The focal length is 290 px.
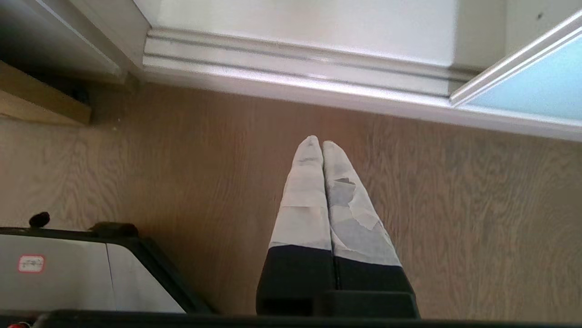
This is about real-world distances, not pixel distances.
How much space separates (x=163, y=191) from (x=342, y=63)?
0.47 m

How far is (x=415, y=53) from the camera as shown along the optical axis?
1.987 ft

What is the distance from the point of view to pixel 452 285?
62.3 cm

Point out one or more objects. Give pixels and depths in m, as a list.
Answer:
- wood floor (227, 182): 0.638 m
- track (295, 68): 0.606 m

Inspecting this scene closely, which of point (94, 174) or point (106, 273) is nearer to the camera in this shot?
point (106, 273)

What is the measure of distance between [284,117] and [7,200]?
24.53 inches

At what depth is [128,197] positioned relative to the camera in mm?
628

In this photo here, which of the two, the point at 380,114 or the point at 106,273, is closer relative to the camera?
the point at 106,273

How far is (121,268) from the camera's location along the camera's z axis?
372 millimetres

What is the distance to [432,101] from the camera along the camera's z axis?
606mm

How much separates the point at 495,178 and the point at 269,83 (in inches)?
21.71

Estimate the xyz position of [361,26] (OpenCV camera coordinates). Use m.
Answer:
(0.148, -0.292, 0.613)

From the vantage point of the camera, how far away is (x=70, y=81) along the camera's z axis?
0.64m

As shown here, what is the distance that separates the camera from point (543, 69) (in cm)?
43.1

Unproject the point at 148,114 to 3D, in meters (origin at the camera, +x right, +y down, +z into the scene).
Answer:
(-0.324, -0.114, 0.656)

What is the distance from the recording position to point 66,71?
597 millimetres

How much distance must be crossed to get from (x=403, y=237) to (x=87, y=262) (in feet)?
1.88
